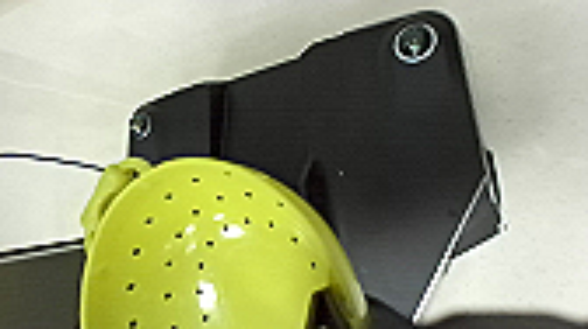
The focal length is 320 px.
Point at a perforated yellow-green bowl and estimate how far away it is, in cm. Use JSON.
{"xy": [215, 250], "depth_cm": 15.8}
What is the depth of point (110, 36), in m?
1.088
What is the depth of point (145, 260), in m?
0.152
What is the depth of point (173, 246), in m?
0.156
